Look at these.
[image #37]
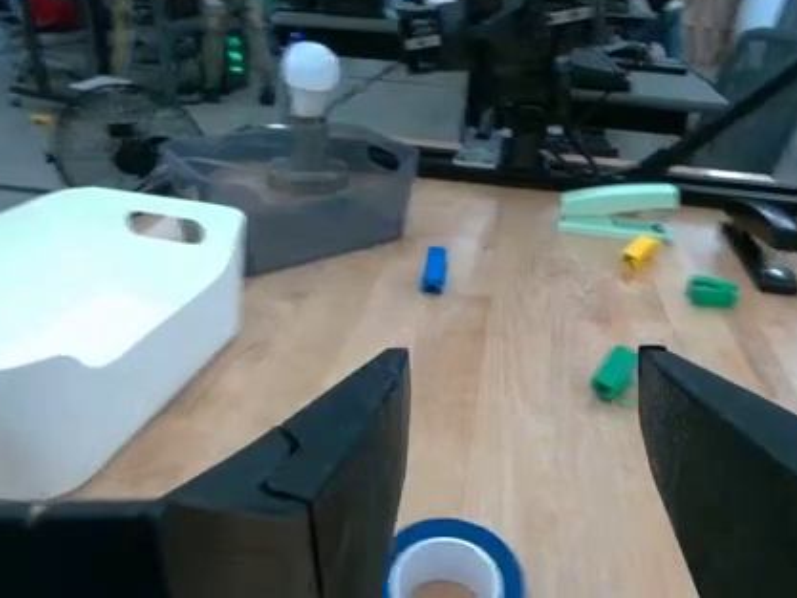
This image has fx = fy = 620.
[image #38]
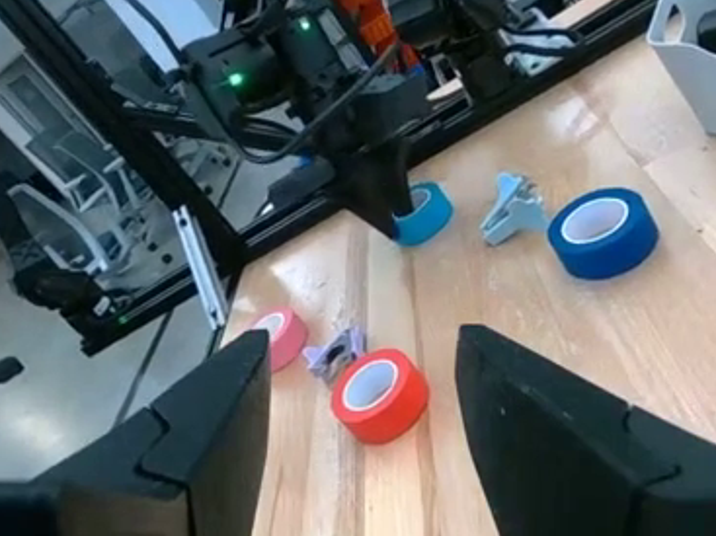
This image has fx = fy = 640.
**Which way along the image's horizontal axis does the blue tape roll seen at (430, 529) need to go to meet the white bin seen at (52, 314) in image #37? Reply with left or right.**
Left.

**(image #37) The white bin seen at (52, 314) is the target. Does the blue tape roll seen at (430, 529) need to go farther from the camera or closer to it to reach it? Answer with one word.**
Farther.

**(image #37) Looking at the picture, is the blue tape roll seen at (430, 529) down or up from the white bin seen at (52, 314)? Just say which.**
Down.

